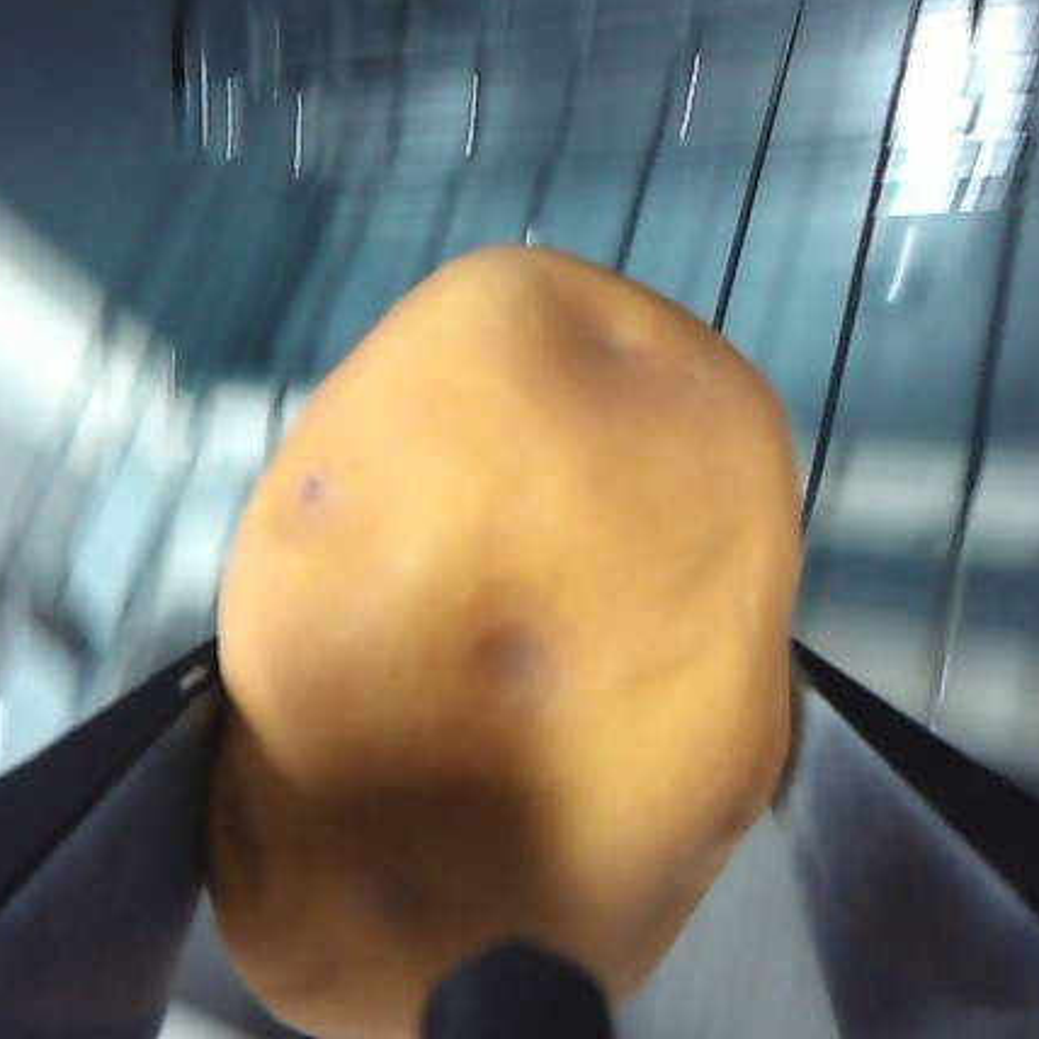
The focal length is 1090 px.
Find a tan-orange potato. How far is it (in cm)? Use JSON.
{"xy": [515, 566], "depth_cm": 8.9}
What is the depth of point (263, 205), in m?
0.31
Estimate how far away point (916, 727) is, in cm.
10.6
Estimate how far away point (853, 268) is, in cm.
26.5
